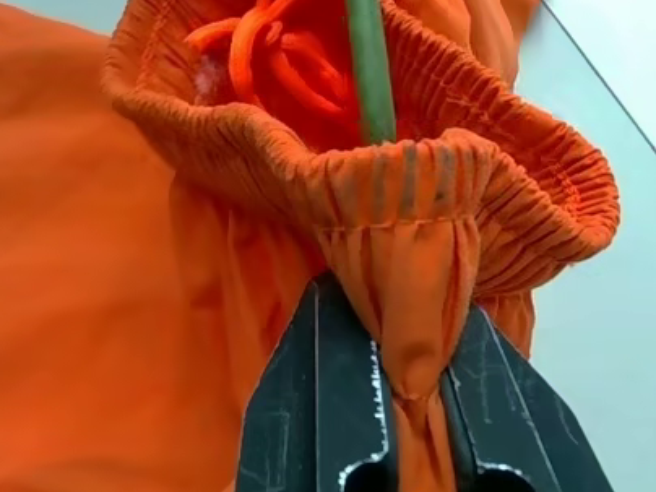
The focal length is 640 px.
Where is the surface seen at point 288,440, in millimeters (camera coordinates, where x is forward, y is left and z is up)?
(63, 4, -19)

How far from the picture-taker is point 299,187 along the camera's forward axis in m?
0.072

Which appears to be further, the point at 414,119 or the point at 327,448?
the point at 414,119

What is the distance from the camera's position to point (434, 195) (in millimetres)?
70

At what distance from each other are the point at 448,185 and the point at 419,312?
14 mm

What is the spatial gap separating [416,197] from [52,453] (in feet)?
0.514

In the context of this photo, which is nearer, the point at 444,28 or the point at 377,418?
the point at 377,418

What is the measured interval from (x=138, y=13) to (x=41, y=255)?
11.2 centimetres

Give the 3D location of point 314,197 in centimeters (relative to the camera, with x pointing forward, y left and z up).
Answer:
(7.1, 0.2, 0.5)

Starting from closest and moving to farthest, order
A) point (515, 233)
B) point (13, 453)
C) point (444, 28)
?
1. point (515, 233)
2. point (444, 28)
3. point (13, 453)

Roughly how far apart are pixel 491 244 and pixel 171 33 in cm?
7.8

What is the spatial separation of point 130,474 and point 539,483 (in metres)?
0.149

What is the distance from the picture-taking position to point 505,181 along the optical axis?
0.078 m

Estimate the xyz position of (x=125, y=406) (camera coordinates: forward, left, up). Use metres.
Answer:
(0.192, 0.060, -0.048)

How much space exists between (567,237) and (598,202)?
1.4 centimetres

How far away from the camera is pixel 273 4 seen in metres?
0.122

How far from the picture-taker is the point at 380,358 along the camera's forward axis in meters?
0.071

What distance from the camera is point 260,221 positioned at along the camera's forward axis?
124 millimetres

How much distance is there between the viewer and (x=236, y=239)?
13.2 cm

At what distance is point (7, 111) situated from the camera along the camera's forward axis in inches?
9.28

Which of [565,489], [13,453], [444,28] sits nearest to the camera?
[565,489]

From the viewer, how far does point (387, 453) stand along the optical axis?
61 mm

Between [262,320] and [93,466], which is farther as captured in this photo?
[93,466]
